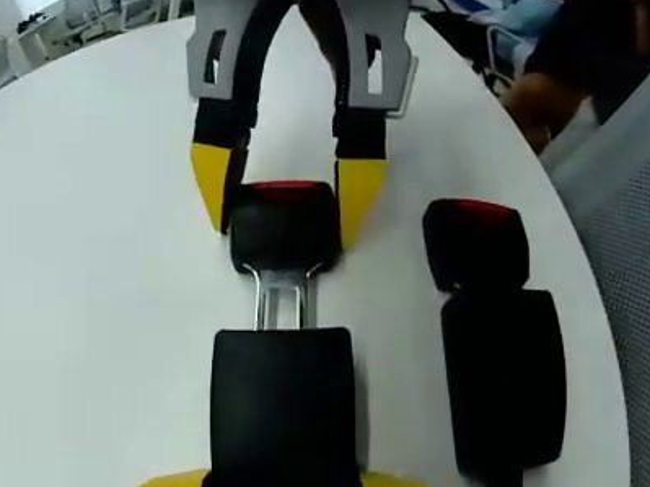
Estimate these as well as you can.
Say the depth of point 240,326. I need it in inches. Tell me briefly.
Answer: The estimated depth of point 240,326 from the camera is 5.9 inches.
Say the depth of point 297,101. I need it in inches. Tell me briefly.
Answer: The estimated depth of point 297,101 from the camera is 10.6 inches.
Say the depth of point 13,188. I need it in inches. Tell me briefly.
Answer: The estimated depth of point 13,188 from the camera is 8.5 inches.
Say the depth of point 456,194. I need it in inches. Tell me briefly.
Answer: The estimated depth of point 456,194 from the camera is 8.3 inches.
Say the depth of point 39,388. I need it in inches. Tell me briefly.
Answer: The estimated depth of point 39,388 from the camera is 4.8 inches.
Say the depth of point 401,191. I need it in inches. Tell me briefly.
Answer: The estimated depth of point 401,191 from the camera is 8.2 inches.
